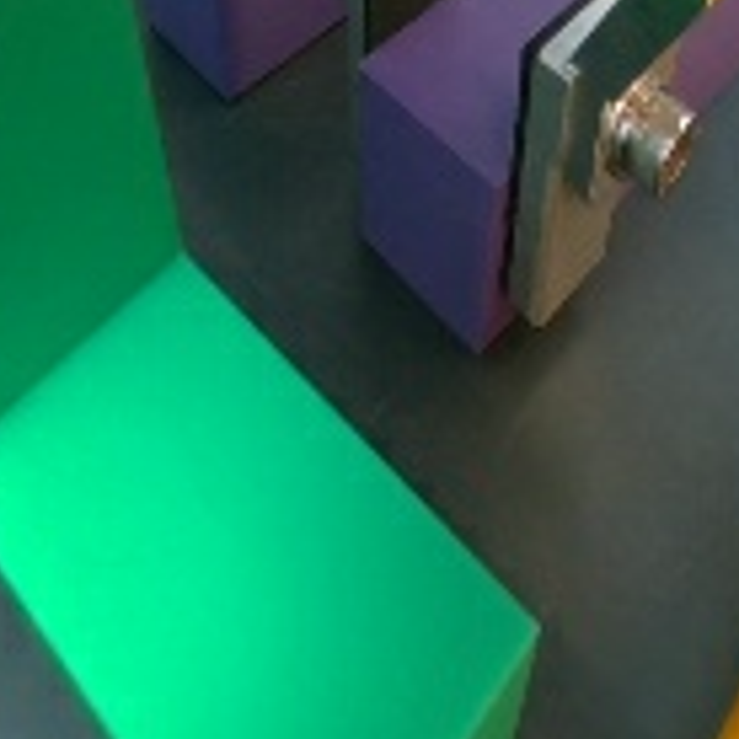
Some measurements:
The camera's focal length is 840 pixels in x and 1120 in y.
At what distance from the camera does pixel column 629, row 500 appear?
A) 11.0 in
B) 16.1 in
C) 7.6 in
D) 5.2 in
D
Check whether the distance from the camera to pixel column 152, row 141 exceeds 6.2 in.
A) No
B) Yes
A
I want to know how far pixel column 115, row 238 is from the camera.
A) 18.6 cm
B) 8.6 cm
B
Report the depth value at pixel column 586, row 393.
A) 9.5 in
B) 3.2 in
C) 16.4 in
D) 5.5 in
D
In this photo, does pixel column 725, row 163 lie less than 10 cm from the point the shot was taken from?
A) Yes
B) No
B
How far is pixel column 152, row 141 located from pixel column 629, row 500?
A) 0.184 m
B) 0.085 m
B
